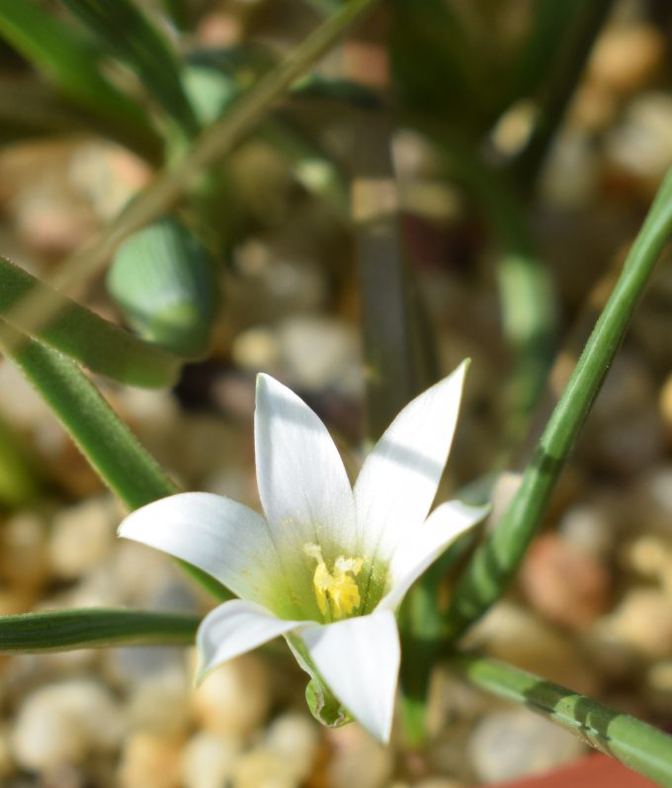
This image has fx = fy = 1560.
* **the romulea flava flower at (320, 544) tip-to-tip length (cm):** 2.6
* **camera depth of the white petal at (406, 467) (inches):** 3.9
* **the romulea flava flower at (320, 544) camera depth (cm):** 10.4
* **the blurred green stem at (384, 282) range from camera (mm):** 122
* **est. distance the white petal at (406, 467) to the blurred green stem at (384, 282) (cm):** 2.7
